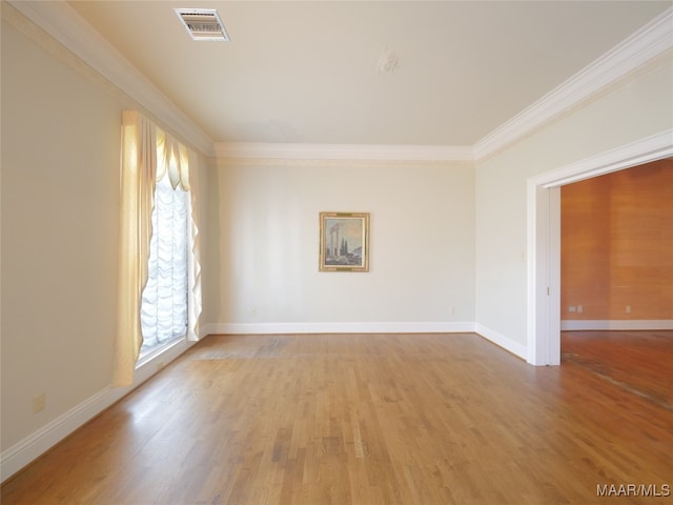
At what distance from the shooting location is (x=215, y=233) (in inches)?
203

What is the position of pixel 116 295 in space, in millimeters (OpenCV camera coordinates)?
(-2115, 409, 2875)

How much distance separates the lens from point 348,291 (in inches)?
208

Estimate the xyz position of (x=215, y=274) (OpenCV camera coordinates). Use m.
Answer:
(-2.09, 0.37, 5.16)

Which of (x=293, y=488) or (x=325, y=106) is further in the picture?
(x=325, y=106)

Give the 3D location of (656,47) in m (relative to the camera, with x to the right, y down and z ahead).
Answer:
(2.55, -1.63, 2.38)

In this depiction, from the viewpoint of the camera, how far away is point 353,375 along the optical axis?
3.56m

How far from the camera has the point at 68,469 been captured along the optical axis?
1.99 metres

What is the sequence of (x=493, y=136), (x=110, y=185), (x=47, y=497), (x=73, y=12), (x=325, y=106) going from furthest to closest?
1. (x=493, y=136)
2. (x=325, y=106)
3. (x=110, y=185)
4. (x=73, y=12)
5. (x=47, y=497)

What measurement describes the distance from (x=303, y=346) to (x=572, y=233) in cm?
524

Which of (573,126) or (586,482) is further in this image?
(573,126)

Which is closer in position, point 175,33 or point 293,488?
point 293,488

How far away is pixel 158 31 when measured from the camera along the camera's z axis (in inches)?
95.0

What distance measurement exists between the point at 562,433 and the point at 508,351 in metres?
2.09

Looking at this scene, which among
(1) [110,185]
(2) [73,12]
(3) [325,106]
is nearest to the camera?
(2) [73,12]

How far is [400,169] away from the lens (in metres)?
5.31

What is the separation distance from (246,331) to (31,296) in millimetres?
3360

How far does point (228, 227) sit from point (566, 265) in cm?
614

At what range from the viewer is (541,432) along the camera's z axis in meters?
2.41

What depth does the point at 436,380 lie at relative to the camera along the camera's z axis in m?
3.41

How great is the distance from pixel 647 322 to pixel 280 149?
7.39 meters

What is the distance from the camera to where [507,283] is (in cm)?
446

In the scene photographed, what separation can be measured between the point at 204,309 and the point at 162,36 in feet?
12.6
